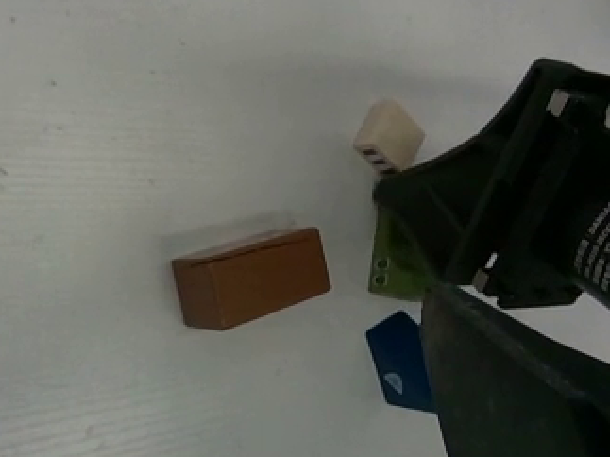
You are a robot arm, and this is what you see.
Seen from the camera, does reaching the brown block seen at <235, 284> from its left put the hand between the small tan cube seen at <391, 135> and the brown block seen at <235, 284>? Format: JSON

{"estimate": "no"}

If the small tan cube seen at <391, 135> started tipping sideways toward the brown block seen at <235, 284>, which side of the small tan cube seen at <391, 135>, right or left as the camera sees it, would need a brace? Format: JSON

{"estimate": "left"}

